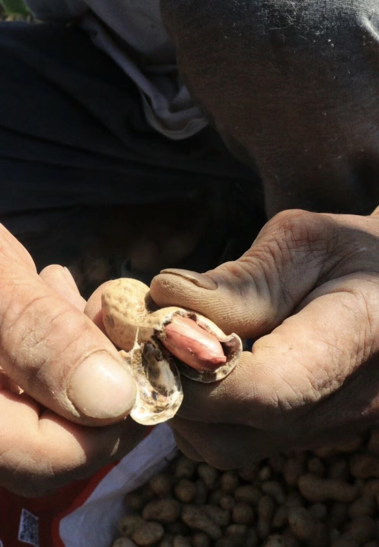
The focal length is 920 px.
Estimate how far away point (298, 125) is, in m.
0.305
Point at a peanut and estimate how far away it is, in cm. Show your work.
Pixel: (192, 344)
Endpoints: (166, 325), (222, 364)
Size in the image = sqrt((222 - 166)^2 + (364 - 325)^2) = 68 px
Actual size ≈ 1.7 cm
Depth = focal length * actual size / size in the image = 920 * 1.7 / 68 = 23.0 cm
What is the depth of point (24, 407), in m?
0.231
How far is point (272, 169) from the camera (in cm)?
32.5
